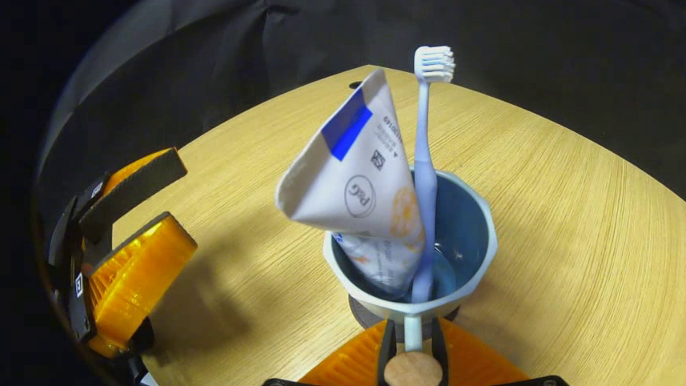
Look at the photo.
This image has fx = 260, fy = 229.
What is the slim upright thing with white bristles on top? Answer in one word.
Toothbrush
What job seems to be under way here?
Handling a cup of toothbrushing items
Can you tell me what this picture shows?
A blue cup holding a toothbrush and a white tube sits on a round wooden table, with black and orange gripper parts around it.
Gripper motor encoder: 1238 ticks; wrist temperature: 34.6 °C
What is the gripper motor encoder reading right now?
The gripper motor encoder reads 1238 ticks.
Find the depth of the upright blue toothbrush at x=423, y=157. Tell me briefly.
Somewhere near 12.8 centimeters.
